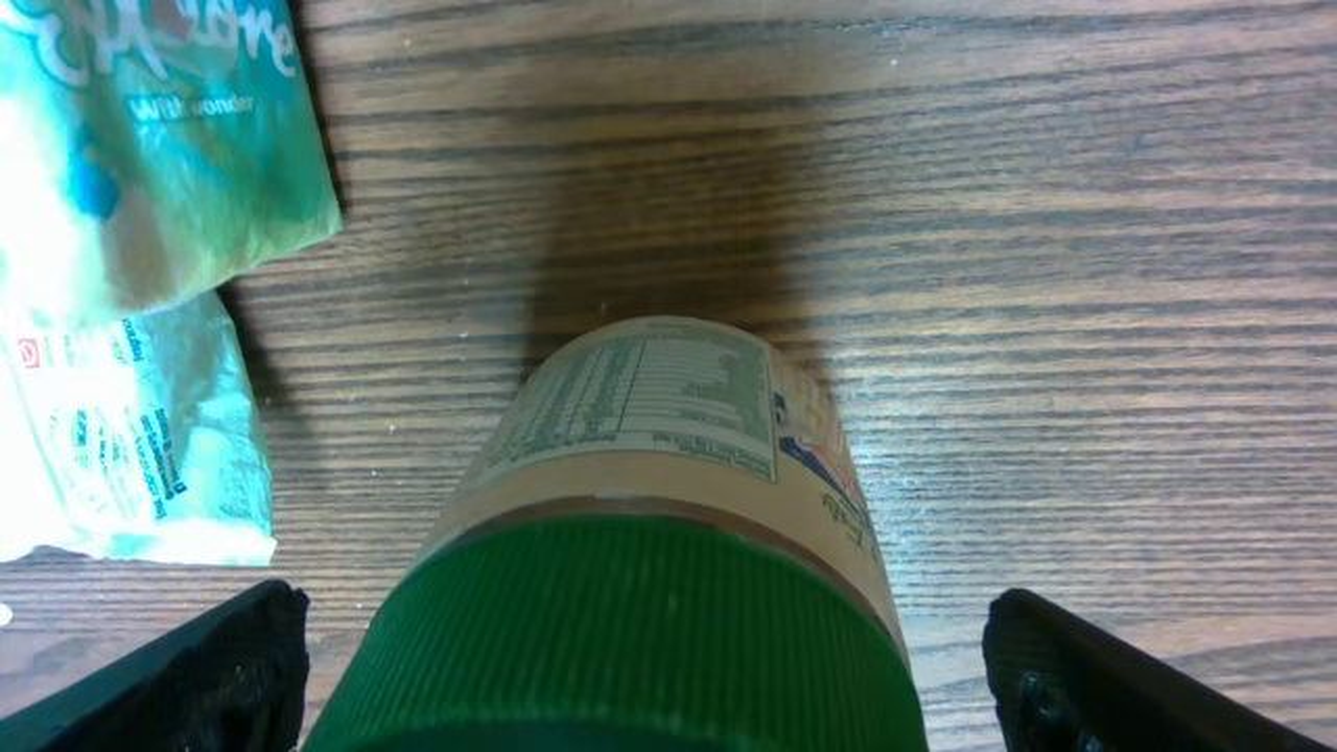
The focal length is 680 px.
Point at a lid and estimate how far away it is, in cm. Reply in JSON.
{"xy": [592, 629], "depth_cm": 5.9}
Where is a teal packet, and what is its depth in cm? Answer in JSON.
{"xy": [163, 176], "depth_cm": 8.5}
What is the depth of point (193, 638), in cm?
7.3
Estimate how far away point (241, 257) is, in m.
0.099
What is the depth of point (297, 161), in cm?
10.6
